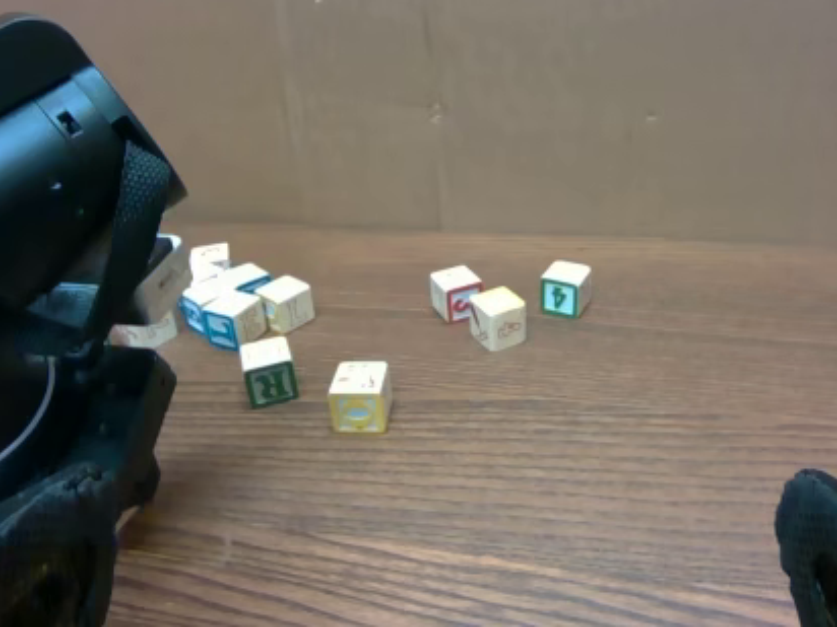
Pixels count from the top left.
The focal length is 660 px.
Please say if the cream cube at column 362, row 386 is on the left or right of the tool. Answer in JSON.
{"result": "left"}
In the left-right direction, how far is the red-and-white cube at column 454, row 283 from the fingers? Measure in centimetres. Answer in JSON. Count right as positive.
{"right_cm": -0.9}
